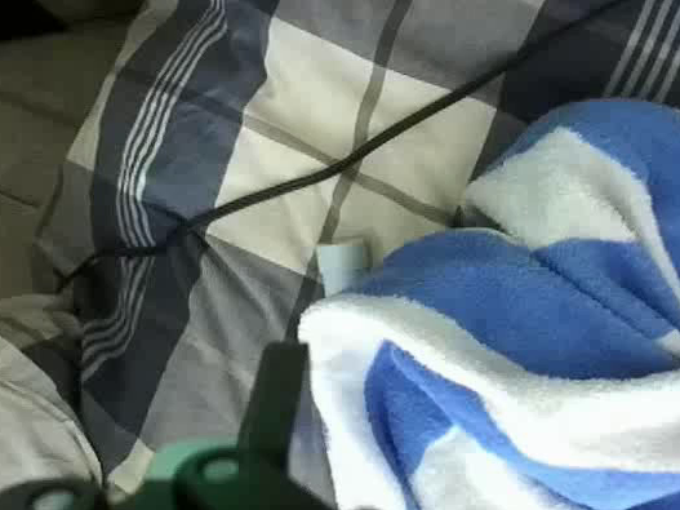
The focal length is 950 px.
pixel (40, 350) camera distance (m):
0.673
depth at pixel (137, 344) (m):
0.662
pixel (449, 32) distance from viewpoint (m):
0.612
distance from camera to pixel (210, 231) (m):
0.638
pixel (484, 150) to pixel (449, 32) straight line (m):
0.079
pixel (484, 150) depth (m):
0.616
